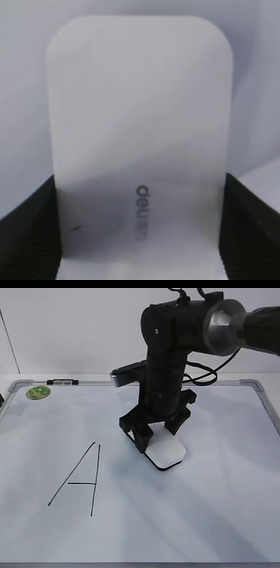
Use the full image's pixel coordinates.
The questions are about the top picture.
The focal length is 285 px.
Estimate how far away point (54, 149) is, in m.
0.10
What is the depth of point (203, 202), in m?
0.10
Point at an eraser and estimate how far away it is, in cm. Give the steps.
Position in the image: (139, 146)
Edges: (52, 147), (226, 147)
Apparent size = 226 - 52 = 174 px
True size ≈ 6.0 cm
Depth = focal length · true size / apparent size = 285 · 6.0 / 174 = 9.8 cm
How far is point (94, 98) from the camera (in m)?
0.10
